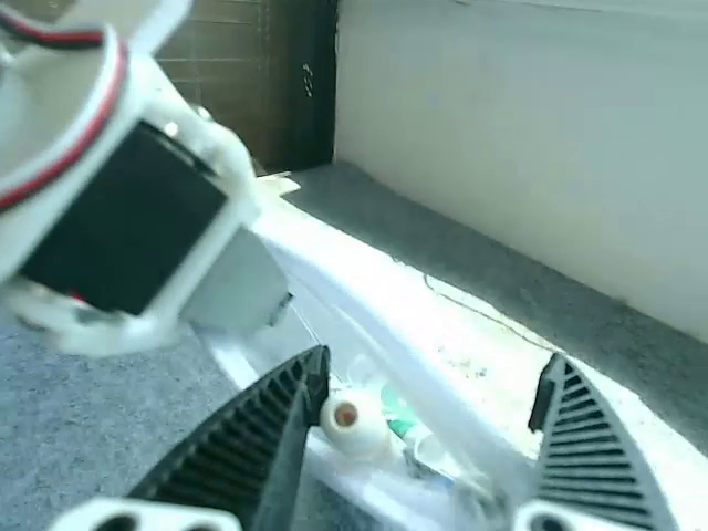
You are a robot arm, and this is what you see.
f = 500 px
Which is nearer to us in this shot, the spot at pixel (559, 219) or the spot at pixel (437, 121)? Answer in a sentence. Answer: In the depth comparison of the spot at pixel (559, 219) and the spot at pixel (437, 121), the closer one is the spot at pixel (559, 219).
Find which of the spot at pixel (349, 220) and the spot at pixel (38, 458) lies farther from the camera. Answer in a sentence. Answer: Between the spot at pixel (38, 458) and the spot at pixel (349, 220), the one that lies farther from the camera is the spot at pixel (349, 220).
Is the spot at pixel (240, 412) nearer than 73 mm to the camera or not? Answer yes or no. Answer: no
How far from the camera would you say the spot at pixel (693, 225) is? (Unit: mm) Answer in a sentence. Answer: The spot at pixel (693, 225) has a depth from the camera of 430 mm.
Taking depth into account, what's the distance between the spot at pixel (197, 27) and the spot at pixel (349, 220)? (Unit: mm) Answer in a sentence. Answer: As the crow flies, the spot at pixel (197, 27) to the spot at pixel (349, 220) is 288 mm.
Tell me the distance from the viewpoint to the spot at pixel (197, 27). (Unit: mm) Answer in a sentence. Answer: From where the picture was taken, the spot at pixel (197, 27) is about 591 mm away.
